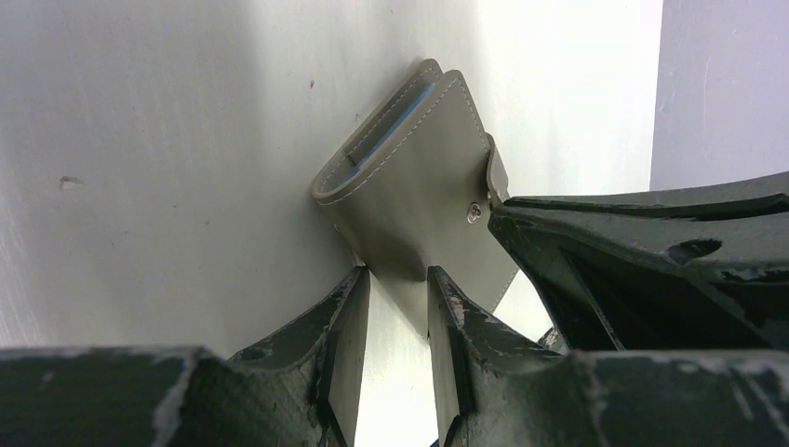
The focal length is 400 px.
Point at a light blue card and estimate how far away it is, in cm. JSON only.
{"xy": [394, 128], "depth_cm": 14.5}
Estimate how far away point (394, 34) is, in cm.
15.2
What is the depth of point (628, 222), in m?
0.101
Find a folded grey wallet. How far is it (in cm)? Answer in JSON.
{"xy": [419, 196], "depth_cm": 14.2}
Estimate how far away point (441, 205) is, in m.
0.150
